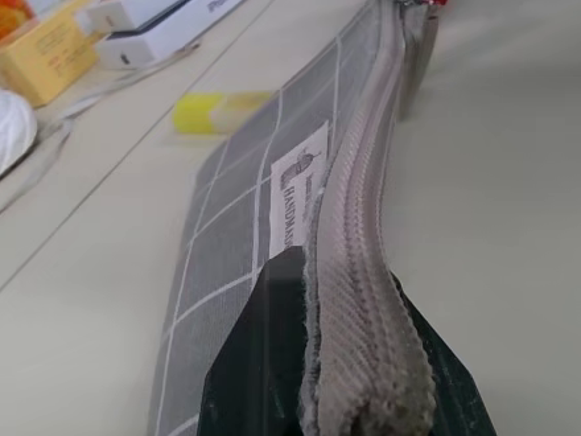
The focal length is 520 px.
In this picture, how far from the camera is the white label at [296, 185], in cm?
I'd say 14.4cm.

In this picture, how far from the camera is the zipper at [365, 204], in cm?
I'd say 8.1cm.

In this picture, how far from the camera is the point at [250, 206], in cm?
I'd say 16.0cm.

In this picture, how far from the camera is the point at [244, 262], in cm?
I'd say 14.2cm.

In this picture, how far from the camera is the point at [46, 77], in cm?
I'd say 48.2cm.

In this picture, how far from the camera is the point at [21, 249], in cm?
I'd say 28.8cm.

